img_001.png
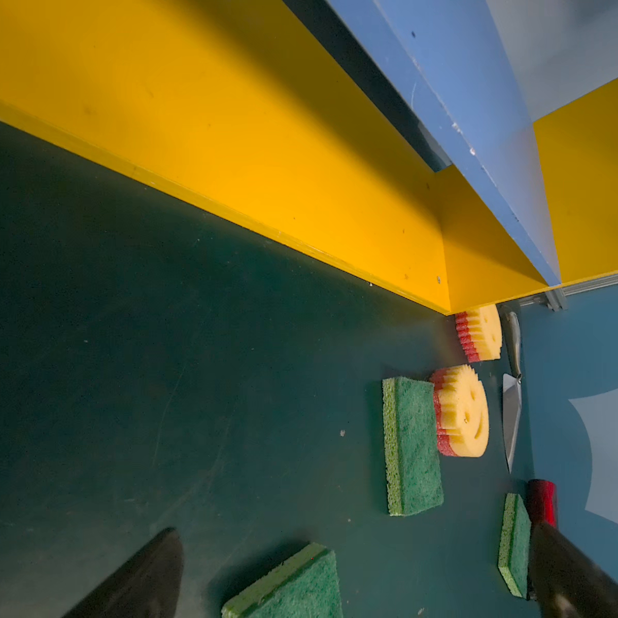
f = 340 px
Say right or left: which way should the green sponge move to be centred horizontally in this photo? Left
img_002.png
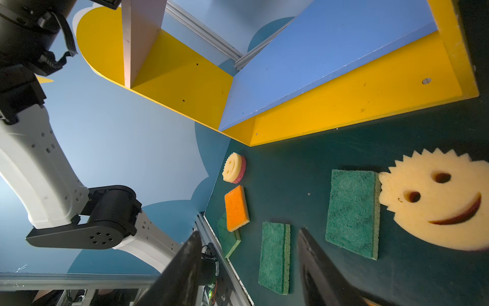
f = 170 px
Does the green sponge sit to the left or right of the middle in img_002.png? Right
